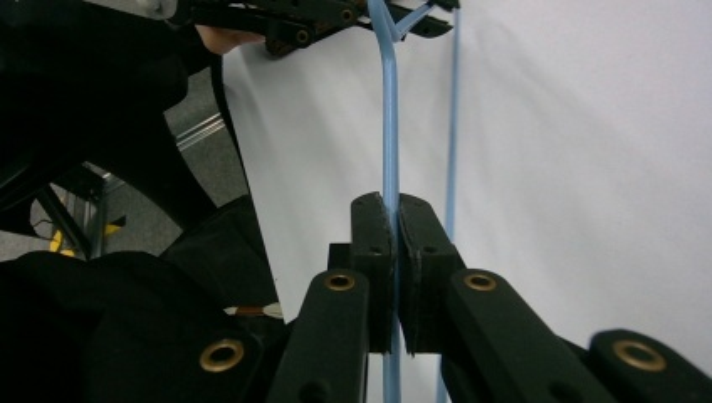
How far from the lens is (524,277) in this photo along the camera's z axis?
0.637ft

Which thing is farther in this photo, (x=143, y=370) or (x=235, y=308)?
(x=235, y=308)

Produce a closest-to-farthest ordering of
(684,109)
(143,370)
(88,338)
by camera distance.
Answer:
(684,109)
(143,370)
(88,338)

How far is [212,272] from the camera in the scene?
1.195 feet

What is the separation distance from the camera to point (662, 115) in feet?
0.710

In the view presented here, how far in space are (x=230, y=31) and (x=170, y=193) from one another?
380 millimetres

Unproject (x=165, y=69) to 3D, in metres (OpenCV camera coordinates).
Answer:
(-0.202, -0.140, 0.387)

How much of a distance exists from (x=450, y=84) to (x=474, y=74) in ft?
0.062

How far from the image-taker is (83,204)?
1329 mm

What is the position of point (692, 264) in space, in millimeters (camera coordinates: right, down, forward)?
(163, 31, 175)

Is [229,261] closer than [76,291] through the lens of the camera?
No

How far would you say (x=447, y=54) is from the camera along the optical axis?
0.297 m

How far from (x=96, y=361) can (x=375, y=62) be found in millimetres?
312

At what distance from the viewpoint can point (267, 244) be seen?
25.4cm

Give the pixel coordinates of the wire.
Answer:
[388,133]

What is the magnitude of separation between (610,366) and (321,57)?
0.340 meters

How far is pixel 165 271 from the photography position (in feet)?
1.140

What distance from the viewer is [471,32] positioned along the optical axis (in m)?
0.302
